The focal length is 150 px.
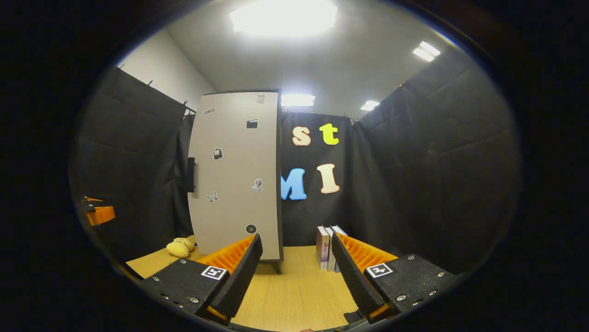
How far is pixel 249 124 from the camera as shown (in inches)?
21.76

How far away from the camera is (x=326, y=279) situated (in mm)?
492

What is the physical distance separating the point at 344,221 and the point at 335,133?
0.986 metres

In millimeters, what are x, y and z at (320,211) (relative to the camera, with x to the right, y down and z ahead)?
(221, 408, 1196)

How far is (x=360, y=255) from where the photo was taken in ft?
0.314

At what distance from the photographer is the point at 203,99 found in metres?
0.528

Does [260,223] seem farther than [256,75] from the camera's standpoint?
No

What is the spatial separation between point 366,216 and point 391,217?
252 mm

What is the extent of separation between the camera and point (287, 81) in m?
2.313

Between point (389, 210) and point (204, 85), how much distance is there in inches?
133.17

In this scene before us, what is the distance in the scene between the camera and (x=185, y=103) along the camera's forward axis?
1.239 m

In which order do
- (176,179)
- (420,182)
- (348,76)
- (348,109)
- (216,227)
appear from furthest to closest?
(348,109), (348,76), (176,179), (420,182), (216,227)

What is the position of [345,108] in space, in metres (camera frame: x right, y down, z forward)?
(1.243, -1.701, 3.214)

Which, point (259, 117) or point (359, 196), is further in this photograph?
point (359, 196)

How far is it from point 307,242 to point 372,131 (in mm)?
1209

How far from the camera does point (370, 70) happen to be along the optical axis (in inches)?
65.79

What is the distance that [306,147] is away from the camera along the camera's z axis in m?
1.402

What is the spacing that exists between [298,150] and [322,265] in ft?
3.631

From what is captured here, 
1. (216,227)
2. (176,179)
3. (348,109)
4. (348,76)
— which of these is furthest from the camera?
(348,109)

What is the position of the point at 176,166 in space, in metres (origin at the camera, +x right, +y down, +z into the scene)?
(-1.082, -0.029, 1.018)

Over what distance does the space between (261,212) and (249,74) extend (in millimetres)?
2695

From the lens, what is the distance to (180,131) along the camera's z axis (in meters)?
1.102

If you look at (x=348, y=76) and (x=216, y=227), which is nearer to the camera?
(x=216, y=227)
